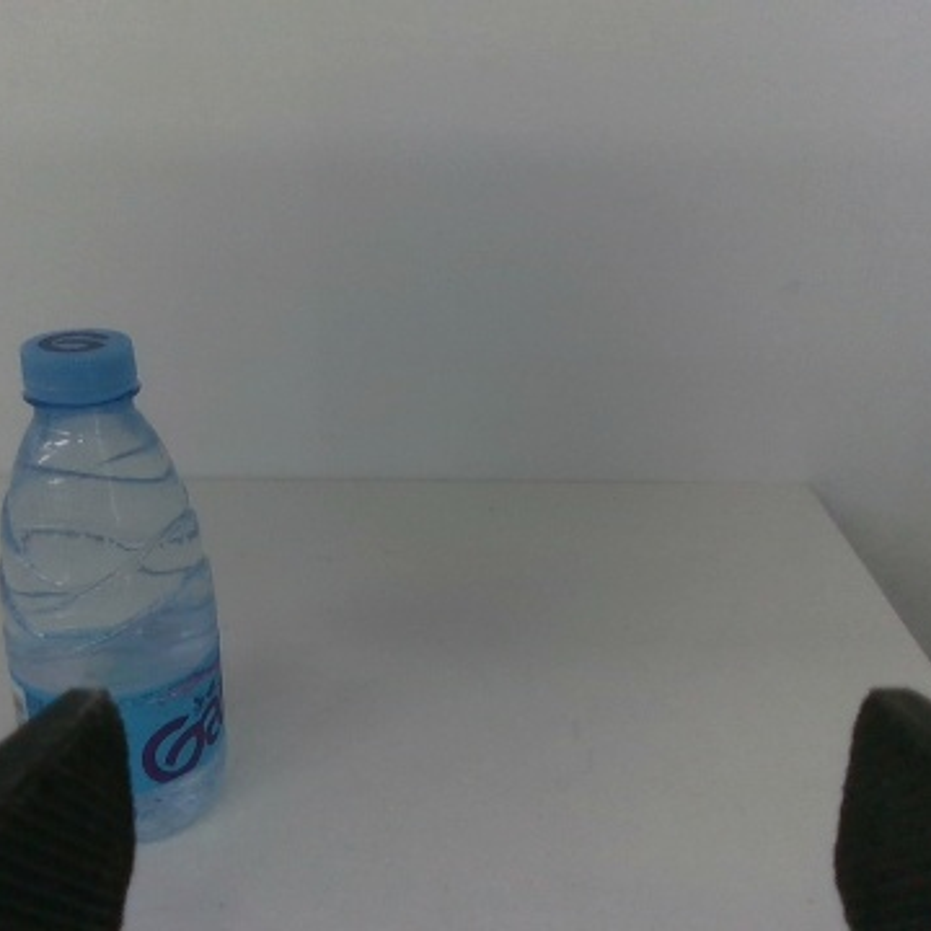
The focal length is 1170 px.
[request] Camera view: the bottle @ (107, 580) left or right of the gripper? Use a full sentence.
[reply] Relative to the gripper, the bottle @ (107, 580) is on the left.
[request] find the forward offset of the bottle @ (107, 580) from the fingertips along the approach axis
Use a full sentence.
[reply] The fingertips would draw level with the bottle @ (107, 580) after a forward move of 0.209m.
